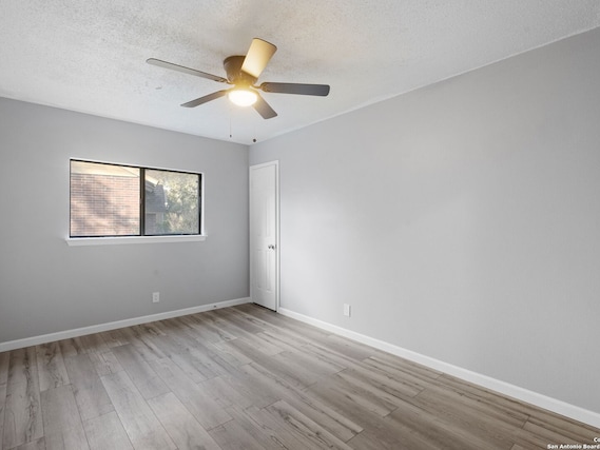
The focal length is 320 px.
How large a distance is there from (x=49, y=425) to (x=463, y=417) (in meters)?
2.81

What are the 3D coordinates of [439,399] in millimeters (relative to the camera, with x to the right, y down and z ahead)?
(1057, 1329, 2401)

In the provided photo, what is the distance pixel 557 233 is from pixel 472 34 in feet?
4.89

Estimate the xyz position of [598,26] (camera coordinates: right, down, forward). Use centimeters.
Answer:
(193, -128, 204)

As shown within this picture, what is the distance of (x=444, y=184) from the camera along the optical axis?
2.80 metres

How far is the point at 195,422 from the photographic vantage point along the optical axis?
7.05 ft

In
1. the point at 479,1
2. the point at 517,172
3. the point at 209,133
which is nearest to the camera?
the point at 479,1

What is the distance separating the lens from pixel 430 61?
2.48 meters

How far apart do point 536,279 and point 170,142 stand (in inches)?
170

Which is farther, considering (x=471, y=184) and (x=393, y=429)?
(x=471, y=184)

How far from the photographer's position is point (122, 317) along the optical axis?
3951 mm

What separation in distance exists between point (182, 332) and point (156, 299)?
0.73 metres

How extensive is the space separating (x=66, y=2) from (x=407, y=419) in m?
3.37

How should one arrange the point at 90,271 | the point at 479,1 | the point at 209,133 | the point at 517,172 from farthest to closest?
1. the point at 209,133
2. the point at 90,271
3. the point at 517,172
4. the point at 479,1

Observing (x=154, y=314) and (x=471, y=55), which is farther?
(x=154, y=314)

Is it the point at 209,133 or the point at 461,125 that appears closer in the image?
the point at 461,125

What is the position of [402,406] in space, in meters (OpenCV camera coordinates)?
(0.75, 1.34, 2.33)

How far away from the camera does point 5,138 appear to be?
3.20 meters

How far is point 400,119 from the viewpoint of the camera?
10.2 feet

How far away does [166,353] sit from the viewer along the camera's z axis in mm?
3211

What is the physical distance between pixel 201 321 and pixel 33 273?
1900mm

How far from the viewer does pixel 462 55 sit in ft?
7.84

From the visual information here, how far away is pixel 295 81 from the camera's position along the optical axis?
2.82 metres
